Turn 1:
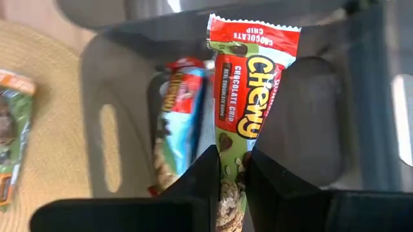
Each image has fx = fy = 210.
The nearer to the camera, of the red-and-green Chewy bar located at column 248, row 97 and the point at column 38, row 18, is the red-and-green Chewy bar located at column 248, row 97.
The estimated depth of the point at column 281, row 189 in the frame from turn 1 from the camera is six centimetres.
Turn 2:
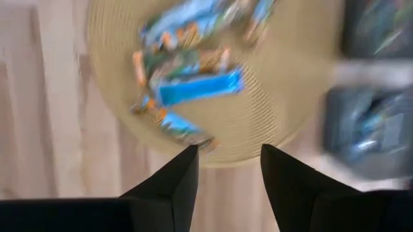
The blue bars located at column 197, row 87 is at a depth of thirty centimetres.
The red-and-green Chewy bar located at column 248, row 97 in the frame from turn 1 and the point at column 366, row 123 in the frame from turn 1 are sixteen centimetres apart.
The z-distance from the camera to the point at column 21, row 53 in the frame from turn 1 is twenty centimetres.
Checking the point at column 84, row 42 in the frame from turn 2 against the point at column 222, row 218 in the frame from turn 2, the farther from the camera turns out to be the point at column 222, row 218 in the frame from turn 2.
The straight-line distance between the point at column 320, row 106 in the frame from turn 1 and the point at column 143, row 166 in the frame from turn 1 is eighteen centimetres.
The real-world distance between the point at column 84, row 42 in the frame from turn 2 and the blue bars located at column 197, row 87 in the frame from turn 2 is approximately sixteen centimetres.
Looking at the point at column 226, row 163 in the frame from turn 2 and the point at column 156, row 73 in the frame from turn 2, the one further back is the point at column 226, row 163 in the frame from turn 2.
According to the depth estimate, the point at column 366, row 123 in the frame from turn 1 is eighteen centimetres from the camera.
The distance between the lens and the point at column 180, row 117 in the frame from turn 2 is thirty-two centimetres.
